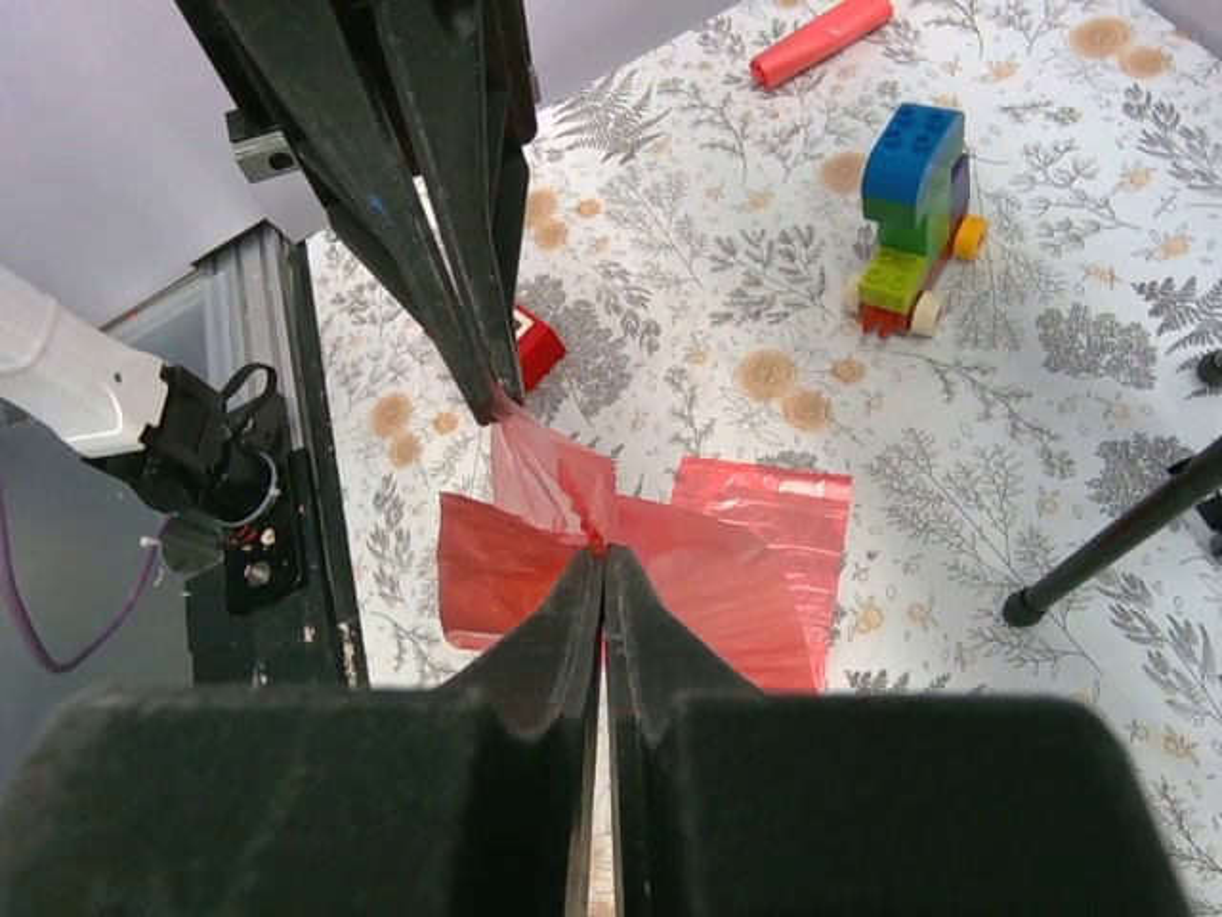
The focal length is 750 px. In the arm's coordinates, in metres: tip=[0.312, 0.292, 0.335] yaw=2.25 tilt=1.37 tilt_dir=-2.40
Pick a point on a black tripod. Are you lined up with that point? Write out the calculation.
Black tripod: at (1173, 501)
Where the gripper would land if it went straight down: (784, 755)
Gap right in the image ~ 0.166 m
Gap up in the image ~ 0.064 m
Image right, in the arm's axes = (cos(yaw), sin(yaw)) = (cos(2.25), sin(2.25)) = (-0.628, 0.778)
Image up, in the arm's axes = (-sin(yaw), cos(yaw)) = (-0.778, -0.628)
Move = gap right * image right + gap up * image up = 0.166 * (-0.628, 0.778) + 0.064 * (-0.778, -0.628) = (-0.154, 0.089) m
Target = tip + move = (0.312, 0.292) + (-0.154, 0.089) = (0.158, 0.381) m
Length of the move = sqrt((-0.154)**2 + 0.089**2) = 0.178 m
Lined up (within 0.02 m)? 0.178 >= 0.02, so no
